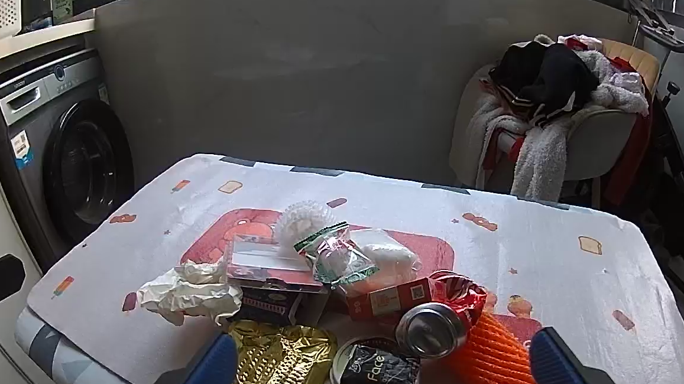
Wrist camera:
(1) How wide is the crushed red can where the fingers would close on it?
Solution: 5.2 centimetres
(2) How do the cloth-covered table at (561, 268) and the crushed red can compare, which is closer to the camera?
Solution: The crushed red can
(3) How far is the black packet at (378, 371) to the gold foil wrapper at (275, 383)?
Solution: 9.4 centimetres
